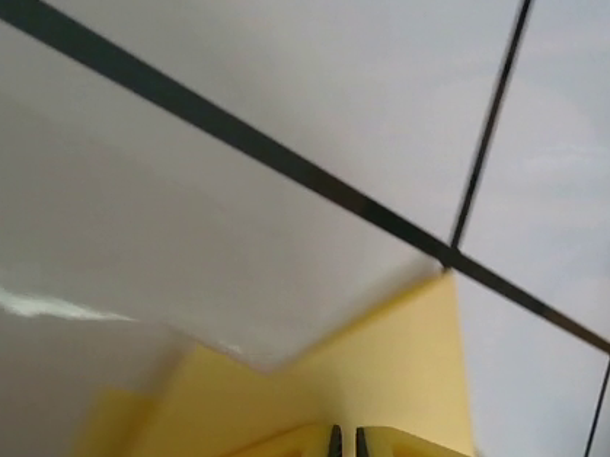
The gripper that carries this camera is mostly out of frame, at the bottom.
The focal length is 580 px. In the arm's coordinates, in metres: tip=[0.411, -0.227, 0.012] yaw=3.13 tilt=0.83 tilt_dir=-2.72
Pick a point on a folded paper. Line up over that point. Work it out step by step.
Folded paper: pixel (401, 357)
Spot straight below the gripper: (333, 444)
Offset right in the image ≈ 0.019 m
Offset up in the image ≈ 0.010 m
Image right, in the arm's axes = (cos(yaw), sin(yaw)) = (cos(3.13), sin(3.13)) = (-1.000, 0.012)
Image up, in the arm's axes = (-sin(yaw), cos(yaw)) = (-0.012, -1.000)
Move = offset right * image right + offset up * image up = 0.019 * (-1.000, 0.012) + 0.010 * (-0.012, -1.000) = (-0.019, -0.010) m
Goal = tip + move = (0.411, -0.227) + (-0.019, -0.010) = (0.392, -0.237) m
Distance to move = sqrt((-0.019)^2 + (-0.010)^2) = 0.021 m
Already lined up (within 0.02 m)? 0.021 >= 0.02, so no
